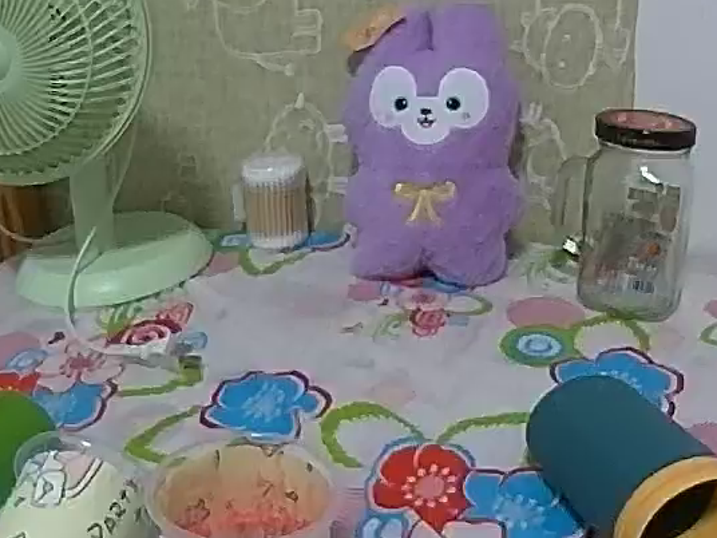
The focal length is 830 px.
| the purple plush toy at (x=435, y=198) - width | 123 mm. |
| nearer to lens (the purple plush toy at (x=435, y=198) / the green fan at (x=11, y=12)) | The green fan. |
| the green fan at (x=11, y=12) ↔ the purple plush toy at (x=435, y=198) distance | 338 mm. |
